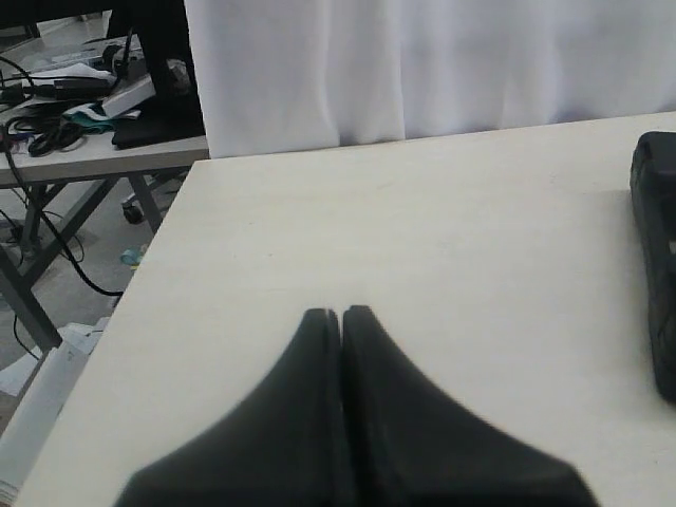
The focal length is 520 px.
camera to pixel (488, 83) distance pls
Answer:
649mm.
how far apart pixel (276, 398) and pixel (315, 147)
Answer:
623mm.
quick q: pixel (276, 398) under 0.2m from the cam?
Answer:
Yes.
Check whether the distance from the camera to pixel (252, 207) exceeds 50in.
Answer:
No.
